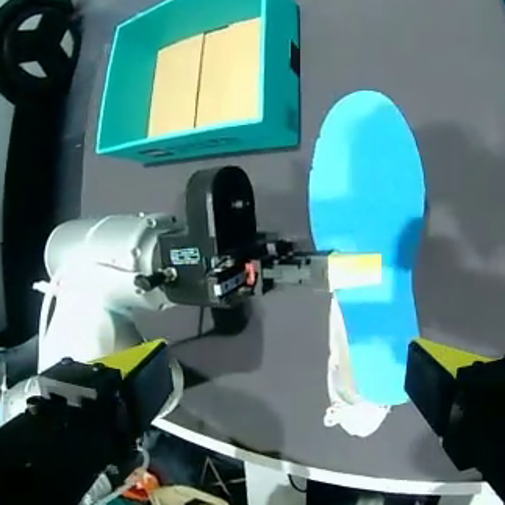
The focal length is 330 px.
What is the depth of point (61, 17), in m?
1.929
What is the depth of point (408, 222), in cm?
22.7
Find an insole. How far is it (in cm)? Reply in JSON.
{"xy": [366, 175], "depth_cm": 23.5}
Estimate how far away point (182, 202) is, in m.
0.644
